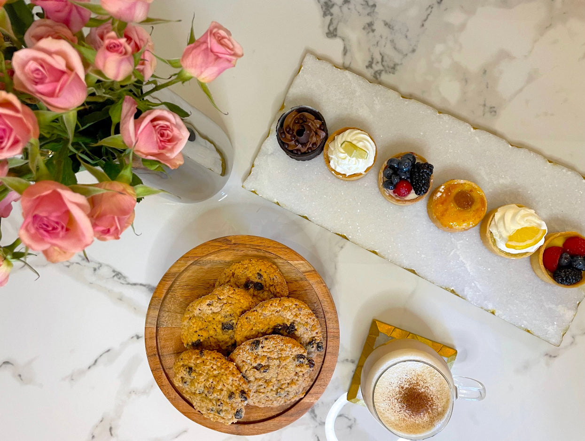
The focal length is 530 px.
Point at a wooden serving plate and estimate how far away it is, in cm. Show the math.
Location: (202, 283)
Edges: (162, 278), (329, 381)
Apparent span = sqrt((329 - 162)^2 + (381 - 278)^2) = 196 px
Real span ≈ 19.6 cm
Depth = focal length * real span / apparent span = 530 * 19.6 / 196 = 53.0 cm
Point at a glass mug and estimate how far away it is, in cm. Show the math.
Location: (409, 390)
Edges: (336, 402), (481, 383)
Apparent span = sqrt((481 - 336)^2 + (402 - 383)^2) = 146 px
Real span ≈ 14.1 cm
Depth = focal length * real span / apparent span = 530 * 14.1 / 146 = 51.2 cm
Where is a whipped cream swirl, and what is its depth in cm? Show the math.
Location: (513, 224)
Edges: (489, 228), (546, 224)
Apparent span = sqrt((546 - 489)^2 + (228 - 224)^2) = 57 px
Real span ≈ 5.7 cm
Depth = focal length * real span / apparent span = 530 * 5.7 / 57 = 53.0 cm
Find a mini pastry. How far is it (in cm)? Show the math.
Location: (513, 231)
Edges: (479, 230), (546, 233)
Apparent span = sqrt((546 - 479)^2 + (233 - 230)^2) = 67 px
Real span ≈ 6.7 cm
Depth = focal length * real span / apparent span = 530 * 6.7 / 67 = 53.0 cm
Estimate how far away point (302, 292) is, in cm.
53.5
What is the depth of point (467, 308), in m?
0.575
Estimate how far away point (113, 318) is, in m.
0.585
